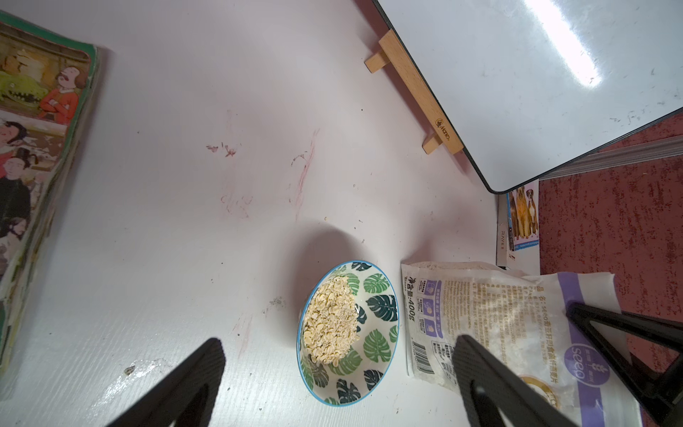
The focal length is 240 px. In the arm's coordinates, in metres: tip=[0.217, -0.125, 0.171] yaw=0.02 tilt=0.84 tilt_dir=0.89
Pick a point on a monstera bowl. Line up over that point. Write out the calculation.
Monstera bowl: at (342, 384)
Spot straight below the gripper: (239, 290)
Error right in the picture ~ 0.089 m
Error up in the picture ~ -0.086 m
Picture right, in the arm's axes = (cos(yaw), sin(yaw)) = (cos(0.02), sin(0.02)) = (1.000, 0.020)
Picture up, in the arm's axes = (-sin(yaw), cos(yaw)) = (-0.020, 1.000)
Move = error right * picture right + error up * picture up = 0.089 * (1.000, 0.020) + (-0.086) * (-0.020, 1.000) = (0.091, -0.084) m
Target = tip + move = (0.217, -0.125) + (0.091, -0.084) = (0.308, -0.209) m
Distance to move = sqrt(0.091**2 + (-0.084)**2) = 0.124 m
Lined up before moving (within 0.02 m)? 0.124 >= 0.02, so no
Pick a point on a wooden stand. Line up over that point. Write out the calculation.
Wooden stand: at (392, 54)
Spot straight below the gripper: (239, 290)
Error right in the picture ~ 0.163 m
Error up in the picture ~ 0.270 m
Picture right, in the arm's axes = (cos(yaw), sin(yaw)) = (cos(0.02), sin(0.02)) = (1.000, 0.020)
Picture up, in the arm's axes = (-sin(yaw), cos(yaw)) = (-0.020, 1.000)
Move = error right * picture right + error up * picture up = 0.163 * (1.000, 0.020) + 0.270 * (-0.020, 1.000) = (0.158, 0.273) m
Target = tip + move = (0.217, -0.125) + (0.158, 0.273) = (0.375, 0.148) m
Distance to move = sqrt(0.158**2 + 0.273**2) = 0.315 m
Lined up before moving (within 0.02 m)? 0.315 >= 0.02, so no
